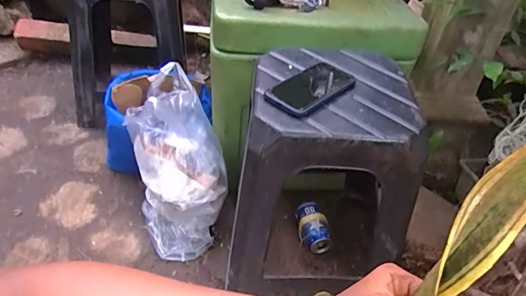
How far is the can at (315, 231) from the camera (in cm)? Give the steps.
Edge pixels: (309, 201), (318, 254)
True span ≈ 12.7 cm
Span in pixels = √((318 − 309)² + (254 − 201)²) = 54 px
Focal length ≈ 390 px
Distance = focal length × true span / span in pixels = 390 × 12.7 / 54 = 91.7 cm
